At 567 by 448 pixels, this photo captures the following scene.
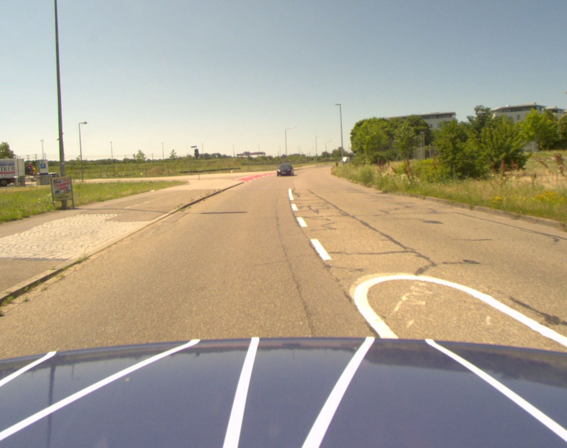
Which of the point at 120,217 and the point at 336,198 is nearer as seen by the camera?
the point at 120,217

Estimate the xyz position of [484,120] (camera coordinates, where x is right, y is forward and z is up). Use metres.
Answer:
(34.02, 58.83, 17.97)

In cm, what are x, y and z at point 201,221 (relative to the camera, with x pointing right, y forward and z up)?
(-252, 1022, 11)

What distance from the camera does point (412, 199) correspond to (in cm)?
1458

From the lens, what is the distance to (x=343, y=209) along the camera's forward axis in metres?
12.2

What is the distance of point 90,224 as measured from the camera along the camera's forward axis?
9700 mm

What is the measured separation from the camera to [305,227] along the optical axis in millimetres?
8984

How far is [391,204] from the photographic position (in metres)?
13.4

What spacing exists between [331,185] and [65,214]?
52.4 ft

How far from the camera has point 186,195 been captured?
17737 mm

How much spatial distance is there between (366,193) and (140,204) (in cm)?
1100

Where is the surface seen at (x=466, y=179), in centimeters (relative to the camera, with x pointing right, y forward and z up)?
(785, 1526, 202)

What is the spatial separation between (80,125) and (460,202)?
40290mm

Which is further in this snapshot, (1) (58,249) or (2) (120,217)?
(2) (120,217)

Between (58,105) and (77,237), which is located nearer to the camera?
(77,237)

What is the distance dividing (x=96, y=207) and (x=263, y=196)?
755 cm

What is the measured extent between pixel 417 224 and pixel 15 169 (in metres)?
46.9

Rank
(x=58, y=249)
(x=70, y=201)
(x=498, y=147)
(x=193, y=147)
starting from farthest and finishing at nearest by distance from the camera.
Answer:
(x=193, y=147)
(x=498, y=147)
(x=70, y=201)
(x=58, y=249)

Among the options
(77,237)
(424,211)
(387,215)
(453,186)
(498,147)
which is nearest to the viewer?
(77,237)

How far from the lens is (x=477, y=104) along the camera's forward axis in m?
59.0

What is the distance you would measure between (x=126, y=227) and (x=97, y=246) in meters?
2.40

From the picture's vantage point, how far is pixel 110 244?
7.32m

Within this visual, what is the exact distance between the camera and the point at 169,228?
30.0 feet
